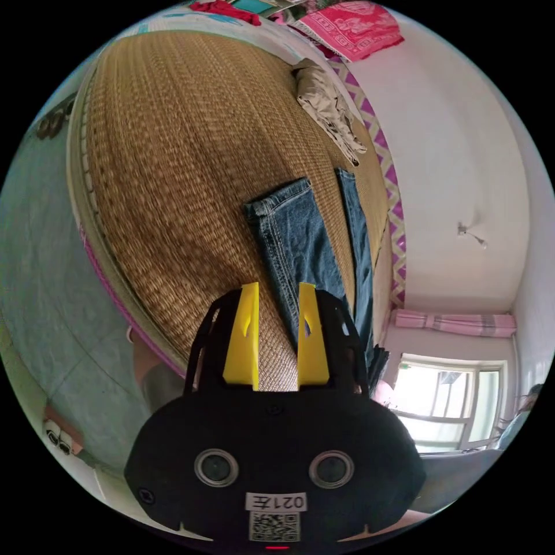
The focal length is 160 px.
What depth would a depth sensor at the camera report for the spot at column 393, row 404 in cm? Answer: 134.2
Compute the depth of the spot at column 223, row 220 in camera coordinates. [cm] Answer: 16.2
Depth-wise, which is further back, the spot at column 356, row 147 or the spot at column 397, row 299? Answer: spot at column 397, row 299
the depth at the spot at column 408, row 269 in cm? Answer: 187.6
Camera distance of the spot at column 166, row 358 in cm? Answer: 12.1
